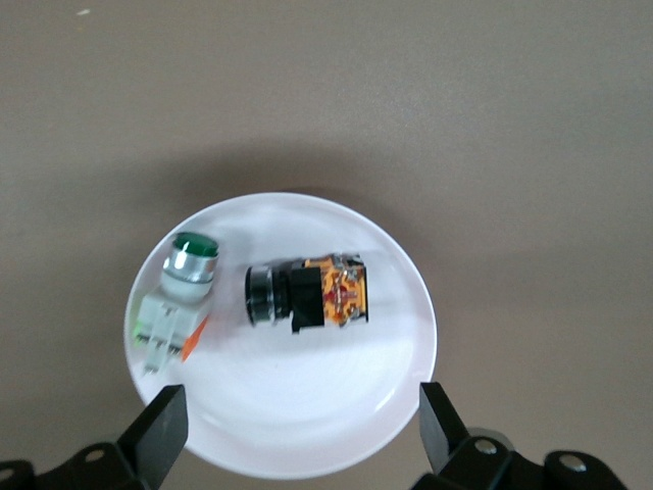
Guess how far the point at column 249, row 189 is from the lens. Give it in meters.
0.237 meters
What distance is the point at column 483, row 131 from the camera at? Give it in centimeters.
22.9 centimeters
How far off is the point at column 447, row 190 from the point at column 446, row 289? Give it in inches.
2.5 inches
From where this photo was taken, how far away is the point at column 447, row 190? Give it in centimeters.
23.7 centimeters
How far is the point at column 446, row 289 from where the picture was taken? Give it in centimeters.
25.2 centimeters
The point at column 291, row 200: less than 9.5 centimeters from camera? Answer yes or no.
no
